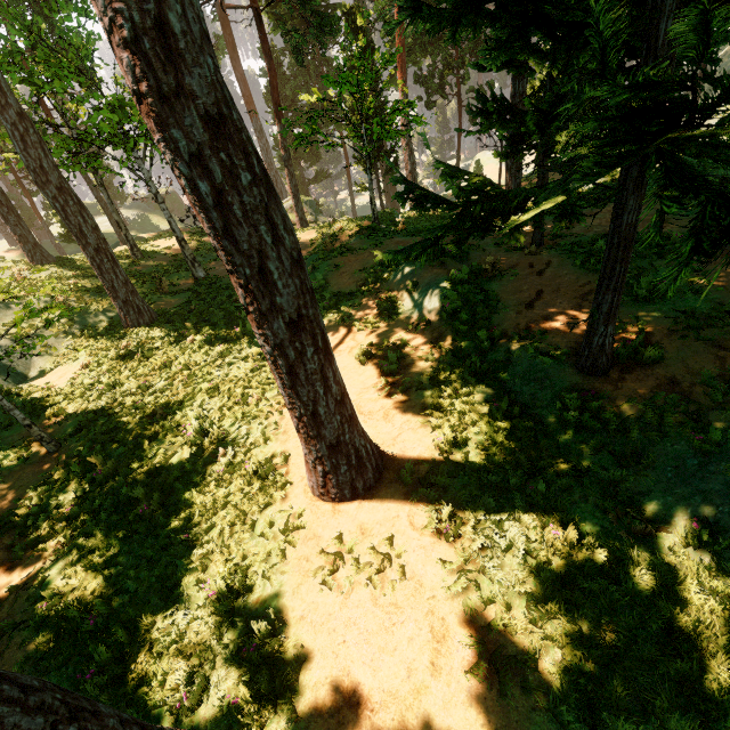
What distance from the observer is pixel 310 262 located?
16547 mm

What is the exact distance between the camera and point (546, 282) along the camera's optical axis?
10.2 meters

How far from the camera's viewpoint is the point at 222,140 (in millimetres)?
3469

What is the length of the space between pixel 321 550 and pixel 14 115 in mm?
15899

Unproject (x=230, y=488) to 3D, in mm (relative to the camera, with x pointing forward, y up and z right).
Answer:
(7215, -2446, -2649)

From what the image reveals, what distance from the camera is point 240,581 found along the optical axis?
5.35 meters

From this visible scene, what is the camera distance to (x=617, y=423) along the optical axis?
18.8 ft

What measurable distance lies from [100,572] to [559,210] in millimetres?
9285

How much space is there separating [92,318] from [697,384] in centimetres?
2060

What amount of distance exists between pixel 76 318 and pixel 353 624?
58.7 ft

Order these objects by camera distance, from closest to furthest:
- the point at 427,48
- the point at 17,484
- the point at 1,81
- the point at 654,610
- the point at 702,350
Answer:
the point at 654,610 → the point at 702,350 → the point at 17,484 → the point at 1,81 → the point at 427,48

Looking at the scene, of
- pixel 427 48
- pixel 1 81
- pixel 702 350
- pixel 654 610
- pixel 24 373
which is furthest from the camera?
pixel 427 48

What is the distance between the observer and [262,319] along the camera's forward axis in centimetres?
441

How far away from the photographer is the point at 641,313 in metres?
7.85

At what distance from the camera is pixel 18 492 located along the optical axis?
8.57m

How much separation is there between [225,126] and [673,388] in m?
7.30

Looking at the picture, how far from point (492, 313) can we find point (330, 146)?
1249cm

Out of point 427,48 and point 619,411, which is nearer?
point 619,411

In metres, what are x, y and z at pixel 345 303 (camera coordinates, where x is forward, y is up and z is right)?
(12.95, 2.17, -0.71)

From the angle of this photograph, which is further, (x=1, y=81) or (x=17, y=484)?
(x=1, y=81)

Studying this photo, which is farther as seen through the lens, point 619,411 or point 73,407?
point 73,407

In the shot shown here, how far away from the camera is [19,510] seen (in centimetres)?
769

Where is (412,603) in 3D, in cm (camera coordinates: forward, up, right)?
(470, -308, 61)
